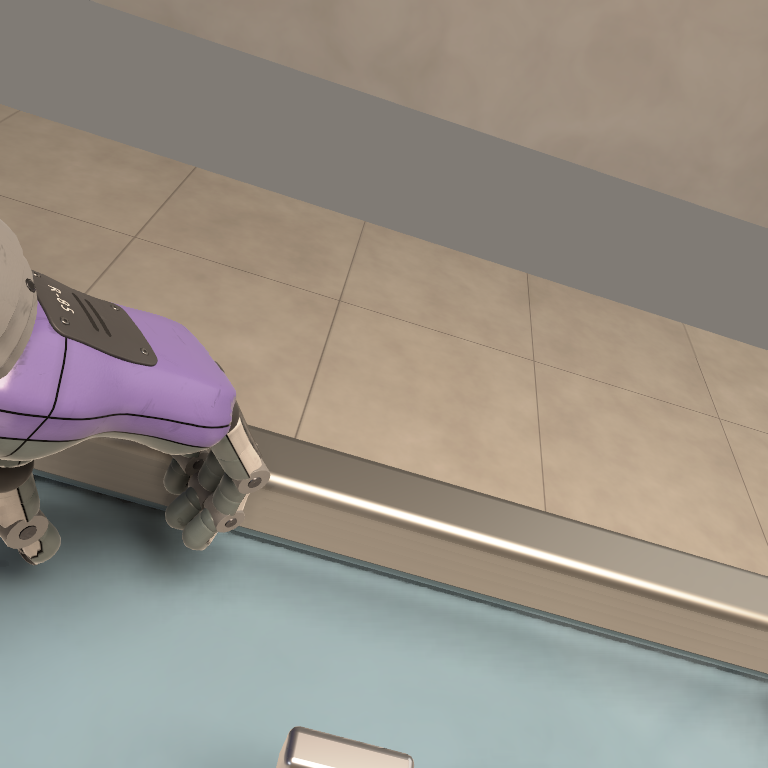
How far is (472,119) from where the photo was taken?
3433mm

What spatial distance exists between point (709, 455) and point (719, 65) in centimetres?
211.9

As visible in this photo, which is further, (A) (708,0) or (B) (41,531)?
(A) (708,0)

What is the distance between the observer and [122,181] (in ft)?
7.122

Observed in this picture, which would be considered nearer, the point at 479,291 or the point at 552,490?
the point at 552,490

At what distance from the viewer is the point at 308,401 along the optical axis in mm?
1663

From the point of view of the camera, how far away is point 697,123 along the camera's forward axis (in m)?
3.319

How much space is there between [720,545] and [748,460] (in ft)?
1.356

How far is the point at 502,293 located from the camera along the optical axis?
7.591ft

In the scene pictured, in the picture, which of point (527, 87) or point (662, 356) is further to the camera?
point (527, 87)

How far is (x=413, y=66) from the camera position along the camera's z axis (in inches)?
130.49

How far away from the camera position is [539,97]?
131.19 inches

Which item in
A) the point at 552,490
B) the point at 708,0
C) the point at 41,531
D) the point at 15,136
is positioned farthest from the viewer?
the point at 708,0

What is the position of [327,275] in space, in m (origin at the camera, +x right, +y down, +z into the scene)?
(-0.170, -0.326, 2.098)

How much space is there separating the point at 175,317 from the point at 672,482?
1.347 meters

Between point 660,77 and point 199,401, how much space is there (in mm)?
3556

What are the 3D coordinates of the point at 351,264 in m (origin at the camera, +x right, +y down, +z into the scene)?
(-0.102, -0.374, 2.183)

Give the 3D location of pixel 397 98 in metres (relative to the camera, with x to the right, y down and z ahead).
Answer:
(0.066, -1.396, 3.414)

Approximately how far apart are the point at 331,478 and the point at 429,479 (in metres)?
0.056

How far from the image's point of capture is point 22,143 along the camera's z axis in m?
2.173

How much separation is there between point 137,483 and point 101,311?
0.155 m

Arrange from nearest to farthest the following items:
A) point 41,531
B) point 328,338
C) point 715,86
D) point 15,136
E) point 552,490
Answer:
1. point 41,531
2. point 552,490
3. point 328,338
4. point 15,136
5. point 715,86

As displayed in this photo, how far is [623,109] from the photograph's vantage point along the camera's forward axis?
332.0 centimetres
